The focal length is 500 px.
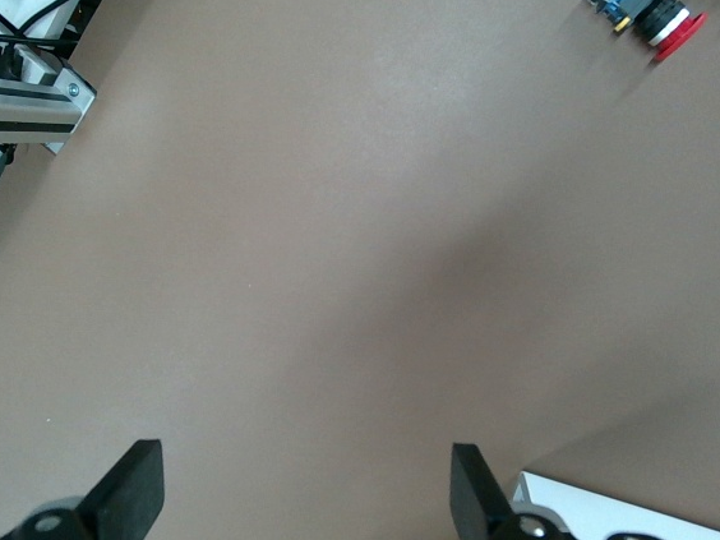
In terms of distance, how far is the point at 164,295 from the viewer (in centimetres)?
51.0

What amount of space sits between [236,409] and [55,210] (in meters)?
0.284

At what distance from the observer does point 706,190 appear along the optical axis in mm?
409

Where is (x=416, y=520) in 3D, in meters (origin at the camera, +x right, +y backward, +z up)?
(0.061, -0.530, -0.271)

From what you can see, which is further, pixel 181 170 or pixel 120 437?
pixel 120 437

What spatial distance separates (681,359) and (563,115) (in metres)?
0.241

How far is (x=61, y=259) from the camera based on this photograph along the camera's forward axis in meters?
0.518

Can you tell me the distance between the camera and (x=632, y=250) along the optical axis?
1.409 feet

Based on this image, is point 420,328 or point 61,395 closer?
point 420,328

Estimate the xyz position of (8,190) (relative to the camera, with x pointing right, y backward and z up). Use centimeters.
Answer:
(-37.3, -50.8, 8.4)

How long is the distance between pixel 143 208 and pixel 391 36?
0.288 metres

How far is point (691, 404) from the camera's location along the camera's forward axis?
0.454 metres

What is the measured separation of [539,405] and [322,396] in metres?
0.214

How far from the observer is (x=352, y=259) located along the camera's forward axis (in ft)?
1.540

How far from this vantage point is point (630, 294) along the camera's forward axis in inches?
17.27

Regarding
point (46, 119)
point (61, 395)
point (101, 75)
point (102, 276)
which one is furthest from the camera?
point (61, 395)

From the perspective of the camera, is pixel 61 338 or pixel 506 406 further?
pixel 61 338

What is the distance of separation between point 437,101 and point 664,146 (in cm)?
18.7

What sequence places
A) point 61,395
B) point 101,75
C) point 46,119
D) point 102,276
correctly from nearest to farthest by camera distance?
point 46,119
point 101,75
point 102,276
point 61,395

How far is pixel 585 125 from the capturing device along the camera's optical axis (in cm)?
41.1

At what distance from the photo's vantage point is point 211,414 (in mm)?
538

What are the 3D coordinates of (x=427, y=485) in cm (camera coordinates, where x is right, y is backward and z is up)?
(7.0, -51.7, -22.7)

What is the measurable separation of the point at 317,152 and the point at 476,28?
0.167 m
